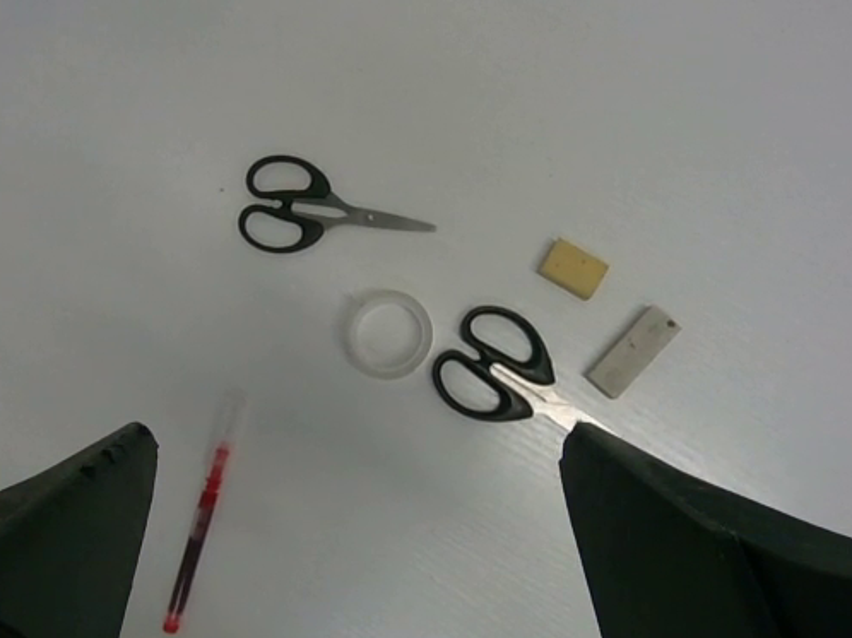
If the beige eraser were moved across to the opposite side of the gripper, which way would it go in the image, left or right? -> left
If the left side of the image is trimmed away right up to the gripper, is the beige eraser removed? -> no
